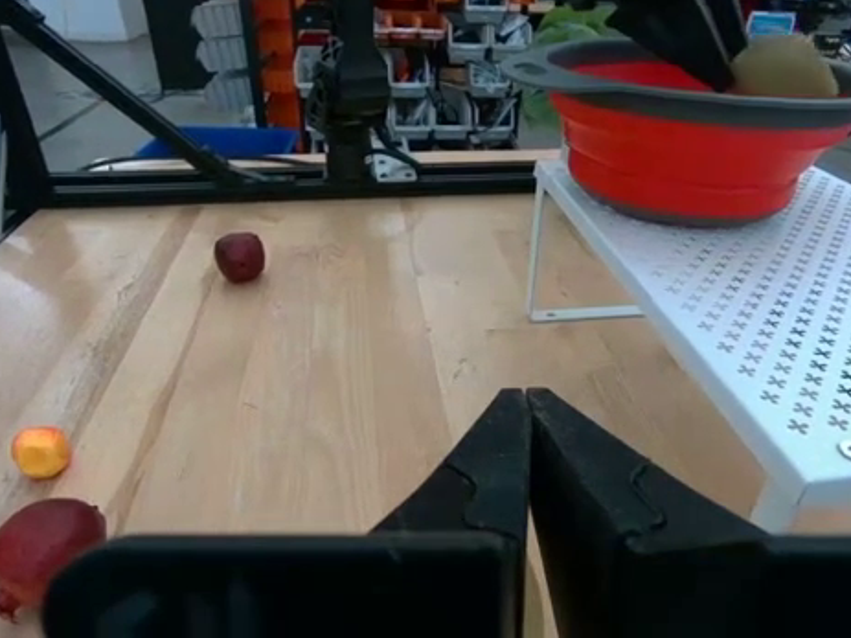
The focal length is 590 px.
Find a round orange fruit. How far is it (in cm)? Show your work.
Pixel: (43, 456)
Opposite edges: (41, 427), (41, 478)
Size in pixels = 478 - 427 = 51 px
Actual size ~ 2.9 cm
Depth = focal length * actual size / size in pixels = 590 * 2.9 / 51 = 33.5 cm
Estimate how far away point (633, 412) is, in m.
0.41
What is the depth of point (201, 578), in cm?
3.5
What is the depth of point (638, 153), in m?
0.32
